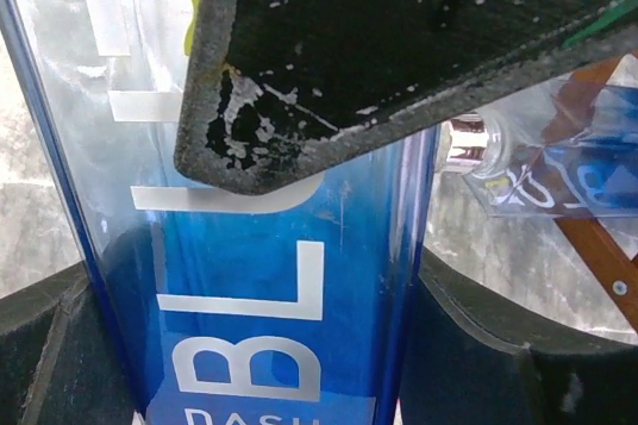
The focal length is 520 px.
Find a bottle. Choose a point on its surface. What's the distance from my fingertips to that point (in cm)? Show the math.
Where the fingertips would meet: at (269, 238), depth: about 14.9 cm
Bottle: at (579, 149), depth: about 25.9 cm
Ahead = object depth - fingertip depth = 25.9 - 14.9 = 11.0 cm
Right of the fingertips: about 15.2 cm
Down from the fingertips: about -3.1 cm
Distance = sqrt(ahead^2 + right^2 + down^2) = sqrt(11.0^2 + 15.2^2 + (-3.1)^2) = 19.0 cm
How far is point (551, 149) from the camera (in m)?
0.253
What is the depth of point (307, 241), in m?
0.082
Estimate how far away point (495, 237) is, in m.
0.358
